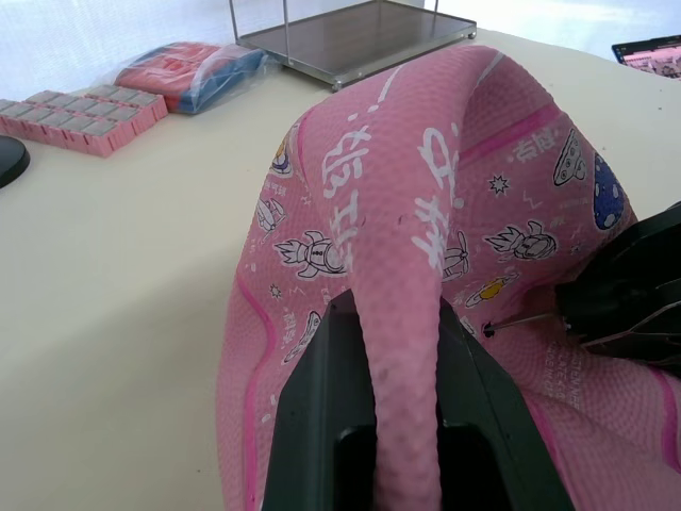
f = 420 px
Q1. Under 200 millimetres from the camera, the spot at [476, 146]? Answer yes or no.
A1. yes

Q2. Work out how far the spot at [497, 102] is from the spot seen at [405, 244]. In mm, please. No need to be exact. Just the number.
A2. 55

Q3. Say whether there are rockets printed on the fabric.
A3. Yes, there are rockets printed on the fabric.

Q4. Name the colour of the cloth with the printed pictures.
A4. Pink

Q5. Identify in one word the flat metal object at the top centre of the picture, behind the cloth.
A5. Tray

